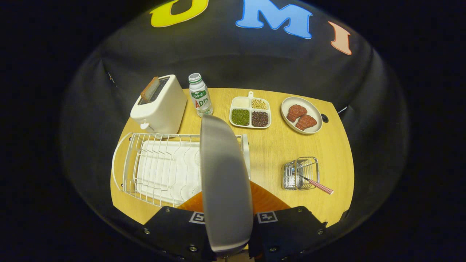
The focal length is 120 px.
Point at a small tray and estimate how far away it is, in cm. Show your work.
Pixel: (249, 97)
Opposite edges: (230, 108), (270, 111)
Size in pixels = sqrt((270 - 230)^2 + (111 - 108)^2) = 40 px
Physical size: about 16.5 cm
Distance = focal length * physical size / size in pixels = 120 * 16.5 / 40 = 49.5 cm
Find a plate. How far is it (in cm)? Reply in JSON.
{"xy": [293, 100], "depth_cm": 50.6}
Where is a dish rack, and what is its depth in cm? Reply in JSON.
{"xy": [161, 175], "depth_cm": 31.3}
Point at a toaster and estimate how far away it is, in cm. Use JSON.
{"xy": [157, 111], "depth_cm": 27.2}
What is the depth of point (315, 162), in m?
0.280
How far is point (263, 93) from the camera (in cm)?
54.8
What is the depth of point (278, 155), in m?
0.390
